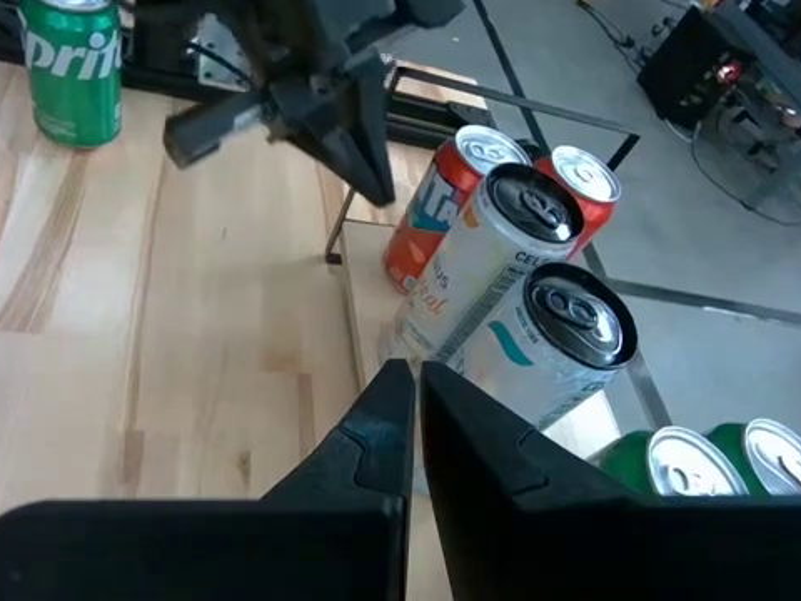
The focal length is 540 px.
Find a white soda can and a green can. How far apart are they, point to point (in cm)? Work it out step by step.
White soda can: at (548, 349), depth ≈ 21.3 cm
Green can: at (776, 461), depth ≈ 25.8 cm
Gap across the image ≈ 13.8 cm
Depth gap = 25.8 - 21.3 = 4.5 cm
Total distance = √(gap across the image² + depth gap²) = √(13.8² + 4.5²) = 14.5 cm
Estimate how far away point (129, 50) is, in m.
0.52
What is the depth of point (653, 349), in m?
1.88
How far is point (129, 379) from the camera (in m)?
0.35
